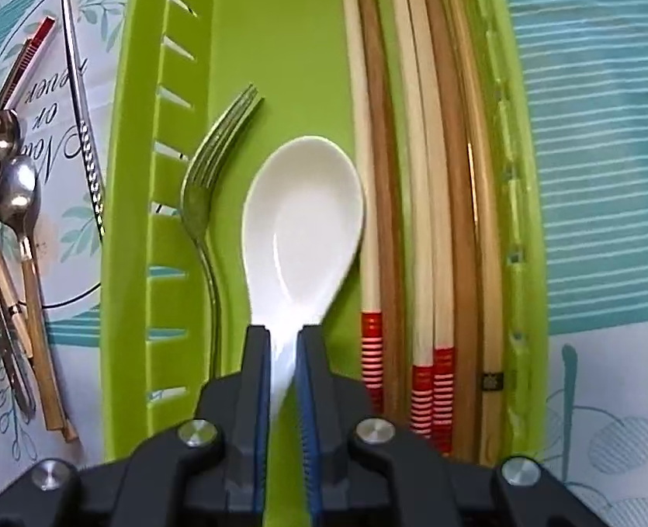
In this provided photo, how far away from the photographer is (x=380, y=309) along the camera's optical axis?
0.14 metres

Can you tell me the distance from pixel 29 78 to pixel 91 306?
14.9 cm

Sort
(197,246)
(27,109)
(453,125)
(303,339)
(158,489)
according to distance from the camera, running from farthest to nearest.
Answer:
(27,109)
(197,246)
(453,125)
(303,339)
(158,489)

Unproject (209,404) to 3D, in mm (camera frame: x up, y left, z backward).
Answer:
(-29, 23, -92)

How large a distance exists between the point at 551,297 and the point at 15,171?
25.4cm

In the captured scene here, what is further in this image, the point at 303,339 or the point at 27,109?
the point at 27,109

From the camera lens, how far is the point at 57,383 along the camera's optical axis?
0.648 ft

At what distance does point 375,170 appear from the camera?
14.4cm

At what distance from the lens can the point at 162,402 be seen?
144mm

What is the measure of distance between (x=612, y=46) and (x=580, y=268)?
7.6cm

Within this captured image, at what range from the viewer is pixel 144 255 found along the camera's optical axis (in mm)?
141

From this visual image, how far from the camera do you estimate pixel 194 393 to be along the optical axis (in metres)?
0.16

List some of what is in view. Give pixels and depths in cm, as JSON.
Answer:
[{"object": "metal fork", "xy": [199, 193], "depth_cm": 16.2}, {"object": "white ceramic spoon", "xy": [302, 217], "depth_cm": 15.1}]

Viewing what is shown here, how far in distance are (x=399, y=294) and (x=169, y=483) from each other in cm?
9.0

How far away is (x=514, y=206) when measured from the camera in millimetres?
108

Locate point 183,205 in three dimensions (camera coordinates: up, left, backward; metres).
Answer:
(0.019, 0.048, -0.156)

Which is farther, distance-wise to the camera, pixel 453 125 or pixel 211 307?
pixel 211 307

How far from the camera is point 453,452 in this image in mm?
131
